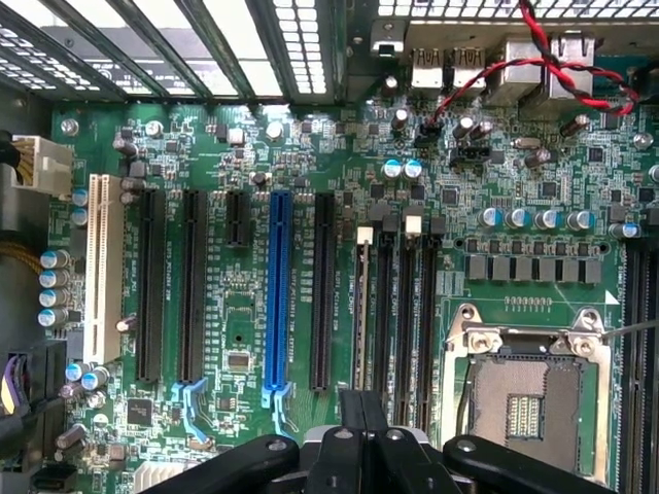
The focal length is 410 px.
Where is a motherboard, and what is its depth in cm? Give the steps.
Position in the image: (275, 257)
Edge pixels: (66, 297), (629, 289)
Size in pixels = sqrt((629 - 66)^2 + (297 - 289)^2) = 563 px
Physical size: about 26.7 cm
Distance from the camera = focal length * physical size / size in pixels = 410 * 26.7 / 563 = 19.4 cm
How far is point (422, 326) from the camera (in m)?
0.188
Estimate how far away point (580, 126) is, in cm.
17.6
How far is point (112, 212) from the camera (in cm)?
18.3
